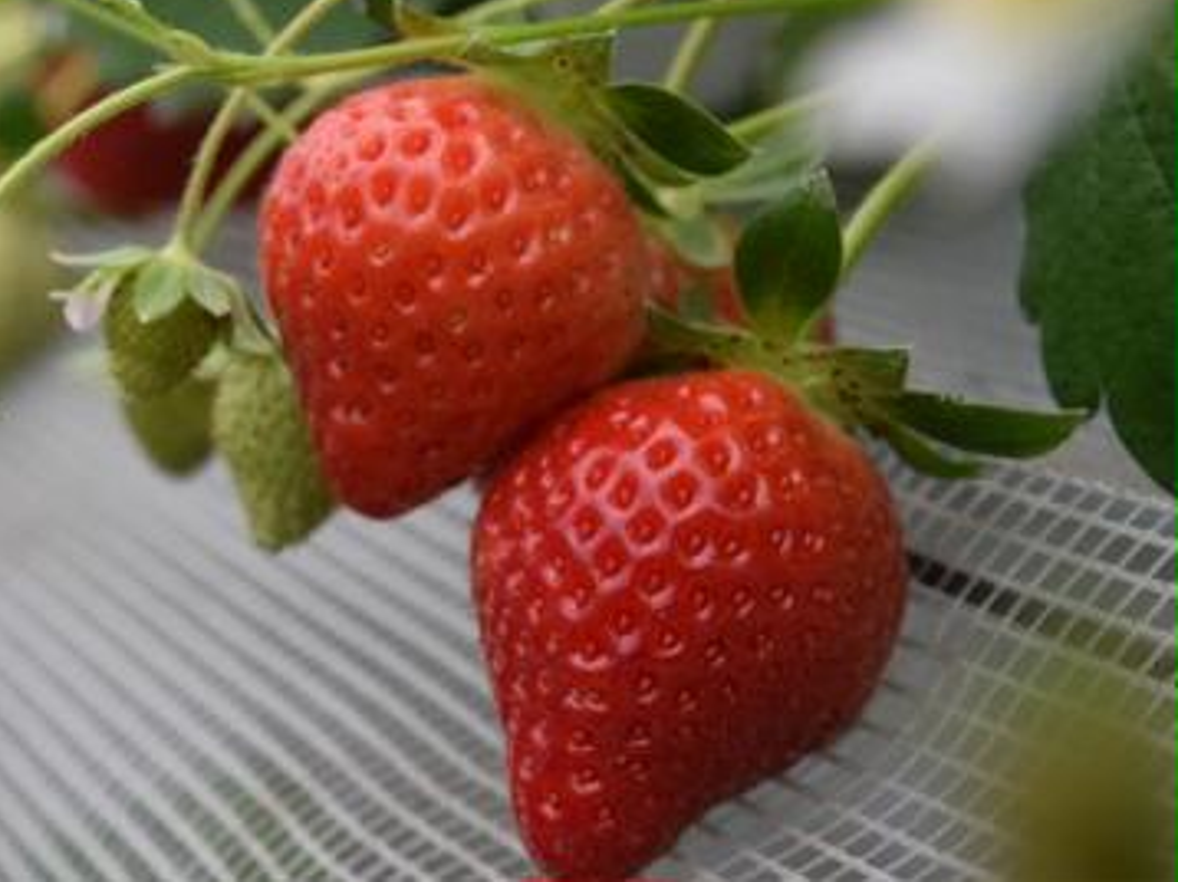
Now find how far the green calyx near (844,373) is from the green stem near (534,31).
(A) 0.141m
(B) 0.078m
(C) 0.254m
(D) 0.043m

(D)

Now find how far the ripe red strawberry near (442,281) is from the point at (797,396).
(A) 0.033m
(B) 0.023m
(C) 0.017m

(A)

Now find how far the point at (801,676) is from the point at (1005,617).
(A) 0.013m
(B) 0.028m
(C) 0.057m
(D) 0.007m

(B)

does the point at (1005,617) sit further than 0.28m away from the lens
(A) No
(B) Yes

(B)

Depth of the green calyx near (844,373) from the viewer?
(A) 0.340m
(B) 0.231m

(A)

